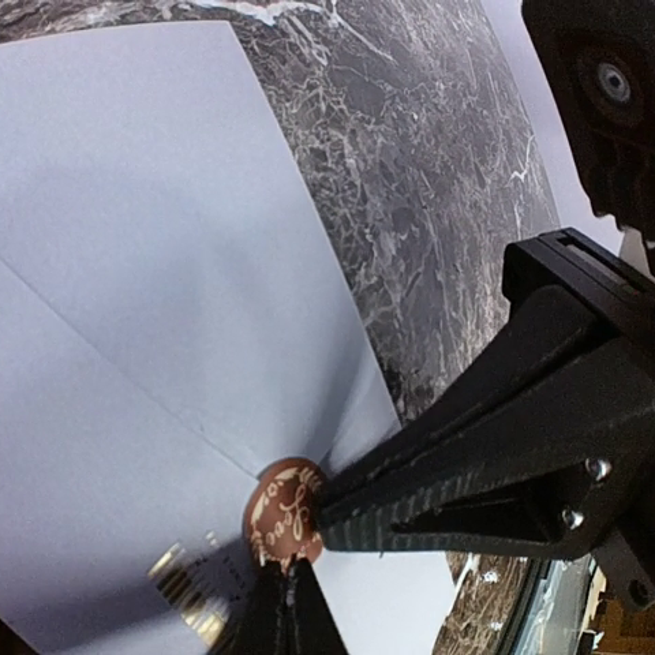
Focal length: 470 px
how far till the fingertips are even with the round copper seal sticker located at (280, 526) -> Around 11 millimeters to go.
